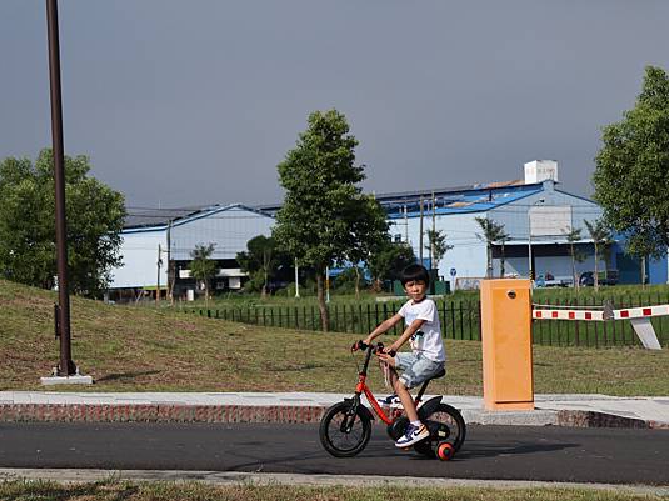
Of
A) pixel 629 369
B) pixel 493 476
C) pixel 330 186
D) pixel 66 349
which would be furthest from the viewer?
pixel 330 186

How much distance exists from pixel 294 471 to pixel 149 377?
8.77 metres

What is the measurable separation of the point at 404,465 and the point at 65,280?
7.72m

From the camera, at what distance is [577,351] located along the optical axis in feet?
77.9

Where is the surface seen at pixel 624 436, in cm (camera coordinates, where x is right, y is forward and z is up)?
(286, 1080, -184)

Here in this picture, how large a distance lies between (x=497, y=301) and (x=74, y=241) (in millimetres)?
34412

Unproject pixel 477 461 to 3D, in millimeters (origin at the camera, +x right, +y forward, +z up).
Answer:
(1153, 8848, -1709)

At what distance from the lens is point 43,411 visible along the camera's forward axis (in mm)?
11808

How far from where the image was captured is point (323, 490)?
7.02 meters

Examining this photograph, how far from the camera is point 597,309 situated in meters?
26.1

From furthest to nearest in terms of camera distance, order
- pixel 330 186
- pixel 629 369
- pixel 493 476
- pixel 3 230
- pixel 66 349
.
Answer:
1. pixel 3 230
2. pixel 330 186
3. pixel 629 369
4. pixel 66 349
5. pixel 493 476

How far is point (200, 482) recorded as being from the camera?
7.27m

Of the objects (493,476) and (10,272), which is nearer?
(493,476)

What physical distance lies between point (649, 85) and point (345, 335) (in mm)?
8991

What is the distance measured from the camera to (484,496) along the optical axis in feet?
22.7

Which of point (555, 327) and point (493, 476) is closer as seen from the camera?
point (493, 476)

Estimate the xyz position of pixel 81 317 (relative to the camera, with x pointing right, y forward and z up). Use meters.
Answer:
(-5.25, 22.71, -1.40)

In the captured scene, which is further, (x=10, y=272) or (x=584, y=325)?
(x=10, y=272)

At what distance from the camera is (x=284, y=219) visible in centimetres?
2984

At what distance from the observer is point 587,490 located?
7.39 meters

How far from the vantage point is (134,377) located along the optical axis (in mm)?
16426

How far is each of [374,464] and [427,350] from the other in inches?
39.1

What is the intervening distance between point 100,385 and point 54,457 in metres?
6.61
